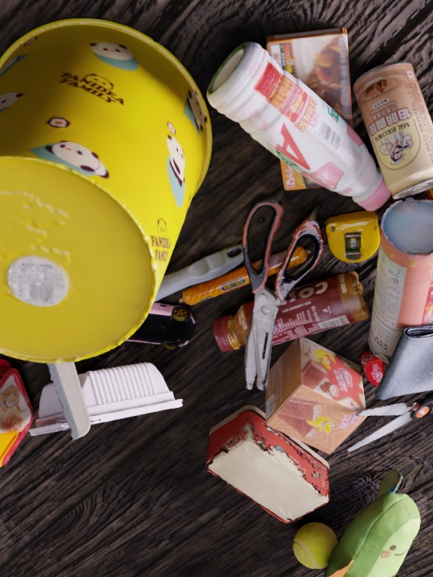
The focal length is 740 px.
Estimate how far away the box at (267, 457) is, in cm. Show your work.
Endpoints: (214, 425), (320, 507)
True size: about 17.8 cm
Apparent size = sqrt((320 - 214)^2 + (507 - 425)^2) = 134 px
Distance = focal length * true size / apparent size = 740 * 17.8 / 134 = 98.3 cm
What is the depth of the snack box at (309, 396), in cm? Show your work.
Endpoints: (269, 371), (364, 420)
True size: about 12.9 cm
Apparent size = sqrt((364 - 269)^2 + (420 - 371)^2) = 107 px
Distance = focal length * true size / apparent size = 740 * 12.9 / 107 = 89.2 cm
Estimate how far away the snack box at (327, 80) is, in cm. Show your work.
Endpoints: (299, 32), (317, 186)
True size: about 15.2 cm
Apparent size = sqrt((317 - 299)^2 + (186 - 32)^2) = 155 px
Distance = focal length * true size / apparent size = 740 * 15.2 / 155 = 72.6 cm
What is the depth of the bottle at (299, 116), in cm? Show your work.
Endpoints: (222, 63), (385, 203)
True size: about 20.0 cm
Apparent size = sqrt((385 - 222)^2 + (203 - 63)^2) = 215 px
Distance = focal length * true size / apparent size = 740 * 20.0 / 215 = 68.8 cm
